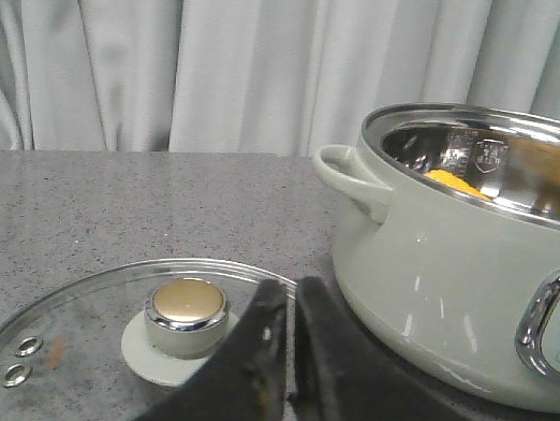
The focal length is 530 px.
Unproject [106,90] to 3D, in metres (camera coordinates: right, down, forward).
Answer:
(-0.204, -0.141, 0.625)

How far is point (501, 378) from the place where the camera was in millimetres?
319

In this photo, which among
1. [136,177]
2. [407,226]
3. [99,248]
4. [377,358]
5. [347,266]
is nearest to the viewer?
[377,358]

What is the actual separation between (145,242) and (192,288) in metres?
0.175

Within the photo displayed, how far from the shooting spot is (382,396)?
0.068 m

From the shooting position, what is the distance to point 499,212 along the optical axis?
11.21 inches

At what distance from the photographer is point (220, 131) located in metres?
0.666

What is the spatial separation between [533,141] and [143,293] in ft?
1.174

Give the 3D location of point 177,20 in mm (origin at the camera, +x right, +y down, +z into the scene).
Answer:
(-117, -216, 600)

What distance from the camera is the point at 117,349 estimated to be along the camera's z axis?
351 millimetres

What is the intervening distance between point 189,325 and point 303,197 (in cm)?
32.6

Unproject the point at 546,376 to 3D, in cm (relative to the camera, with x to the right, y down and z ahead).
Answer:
(15.3, 9.5, 30.8)

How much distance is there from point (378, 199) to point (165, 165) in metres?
0.359

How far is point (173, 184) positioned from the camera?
22.94 inches

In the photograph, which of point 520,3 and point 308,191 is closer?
point 308,191

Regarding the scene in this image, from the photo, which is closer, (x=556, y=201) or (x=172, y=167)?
(x=556, y=201)

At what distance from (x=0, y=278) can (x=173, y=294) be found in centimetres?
17.7

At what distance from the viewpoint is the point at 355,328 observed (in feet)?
0.293

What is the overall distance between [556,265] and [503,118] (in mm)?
227

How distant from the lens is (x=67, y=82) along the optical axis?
591 mm

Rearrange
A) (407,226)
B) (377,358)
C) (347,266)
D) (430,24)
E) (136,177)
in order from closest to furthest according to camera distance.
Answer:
(377,358) < (407,226) < (347,266) < (136,177) < (430,24)

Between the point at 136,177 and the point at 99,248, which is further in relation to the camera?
the point at 136,177

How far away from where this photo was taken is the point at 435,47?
684 mm
